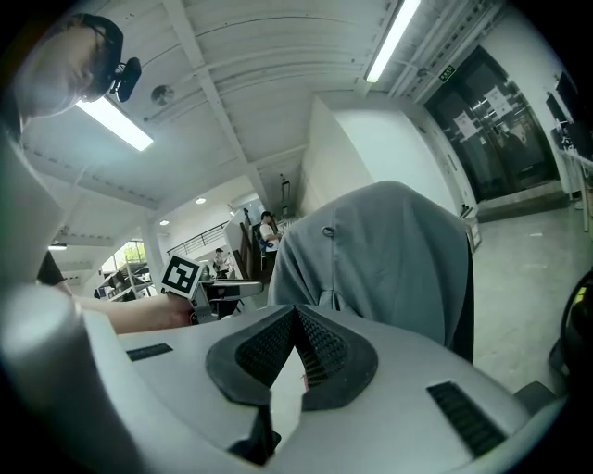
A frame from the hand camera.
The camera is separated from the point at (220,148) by 73.7 in.
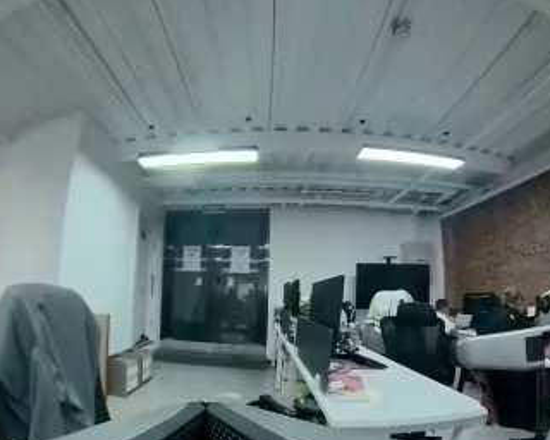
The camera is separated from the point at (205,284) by 166.1 in.
